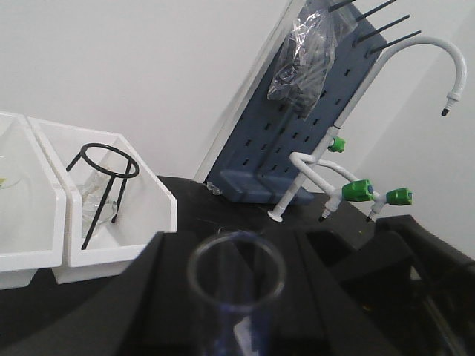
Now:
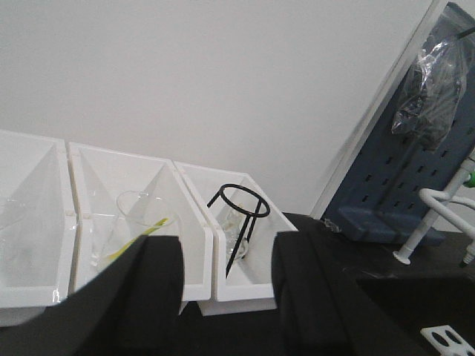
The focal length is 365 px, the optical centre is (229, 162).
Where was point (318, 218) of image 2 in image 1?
[201, 181]
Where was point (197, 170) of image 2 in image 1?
[59, 128]
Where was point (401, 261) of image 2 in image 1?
[274, 219]
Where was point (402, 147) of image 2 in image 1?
[279, 114]
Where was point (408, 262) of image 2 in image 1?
[280, 219]
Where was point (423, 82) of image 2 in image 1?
[296, 51]
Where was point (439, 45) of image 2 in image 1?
[312, 16]
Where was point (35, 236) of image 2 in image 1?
out of view
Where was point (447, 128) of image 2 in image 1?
[317, 97]
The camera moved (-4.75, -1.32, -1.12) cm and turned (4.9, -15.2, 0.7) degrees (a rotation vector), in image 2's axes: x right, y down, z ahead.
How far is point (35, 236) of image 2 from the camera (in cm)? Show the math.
Same point in image 1: out of view, so can't triangulate
Depth ≈ 39.0 cm
